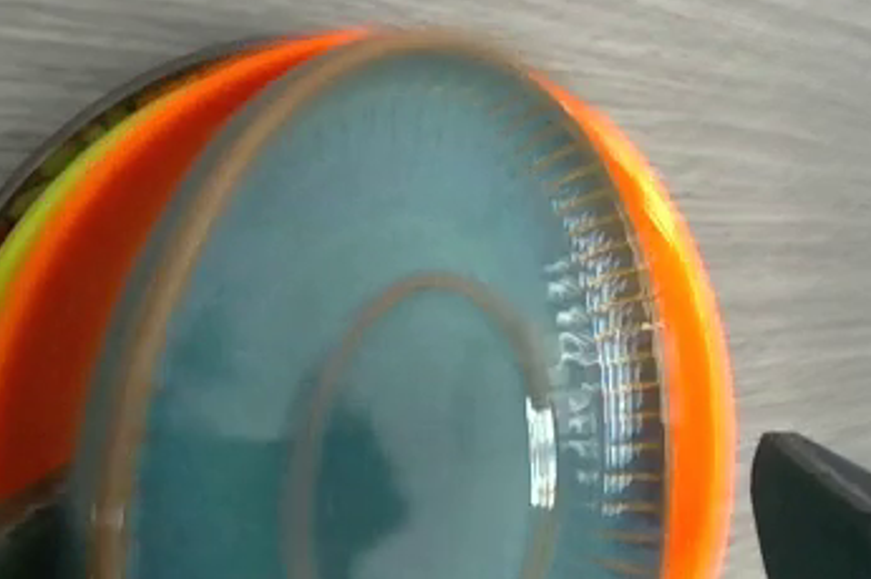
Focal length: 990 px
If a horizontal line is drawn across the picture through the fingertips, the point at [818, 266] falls above it.
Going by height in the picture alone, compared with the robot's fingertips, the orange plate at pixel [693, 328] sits higher.
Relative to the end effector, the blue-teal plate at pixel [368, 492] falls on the left.
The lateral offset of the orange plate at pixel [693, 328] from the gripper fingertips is 5 centimetres right.
